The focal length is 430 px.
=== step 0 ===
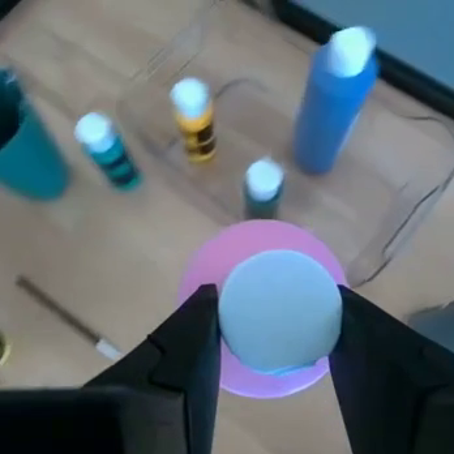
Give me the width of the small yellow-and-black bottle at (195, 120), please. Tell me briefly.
roughly 3.1 centimetres
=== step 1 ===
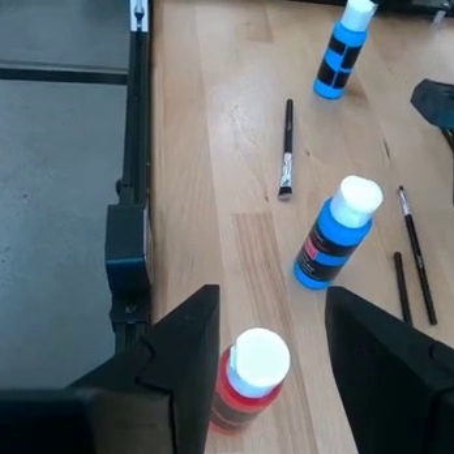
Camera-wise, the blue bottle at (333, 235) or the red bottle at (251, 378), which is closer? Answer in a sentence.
That would be the red bottle.
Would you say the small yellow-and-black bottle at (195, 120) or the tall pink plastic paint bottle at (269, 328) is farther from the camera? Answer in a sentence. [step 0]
The small yellow-and-black bottle is the farther one.
